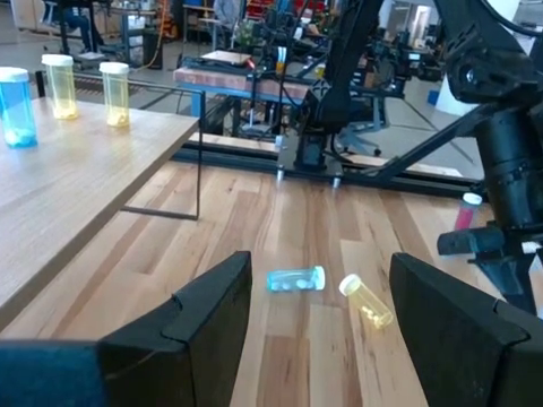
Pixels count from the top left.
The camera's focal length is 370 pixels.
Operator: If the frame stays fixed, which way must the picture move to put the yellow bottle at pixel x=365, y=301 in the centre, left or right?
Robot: left
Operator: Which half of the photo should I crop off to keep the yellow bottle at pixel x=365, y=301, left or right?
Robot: left
